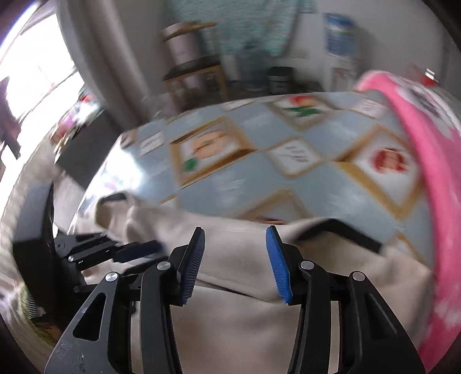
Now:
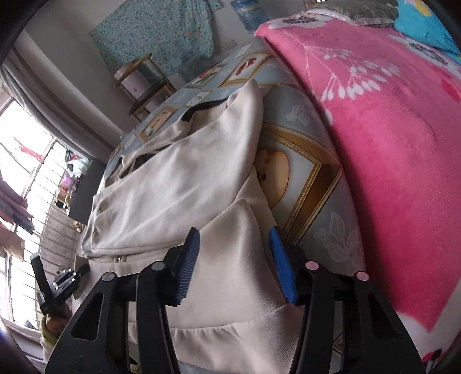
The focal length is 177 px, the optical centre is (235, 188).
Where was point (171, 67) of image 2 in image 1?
[229, 46]
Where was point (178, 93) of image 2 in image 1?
[250, 109]
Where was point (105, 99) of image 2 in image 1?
[144, 51]
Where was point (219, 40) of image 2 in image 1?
[292, 44]
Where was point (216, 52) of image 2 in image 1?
[283, 54]
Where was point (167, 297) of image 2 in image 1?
on the gripper
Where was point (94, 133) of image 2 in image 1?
[118, 81]
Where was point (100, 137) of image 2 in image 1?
[122, 89]
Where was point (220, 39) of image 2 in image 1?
[294, 43]
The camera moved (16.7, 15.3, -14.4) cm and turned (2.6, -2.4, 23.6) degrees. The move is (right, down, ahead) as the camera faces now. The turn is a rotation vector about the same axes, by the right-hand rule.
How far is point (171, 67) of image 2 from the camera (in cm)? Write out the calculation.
Match in image 1: (229, 46)
Lens distortion: too large to triangulate
Estimated depth ~ 143.5 cm
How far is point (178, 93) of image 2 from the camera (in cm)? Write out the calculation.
Match in image 1: (250, 109)
Lens distortion: too large to triangulate
Estimated depth ~ 49.2 cm
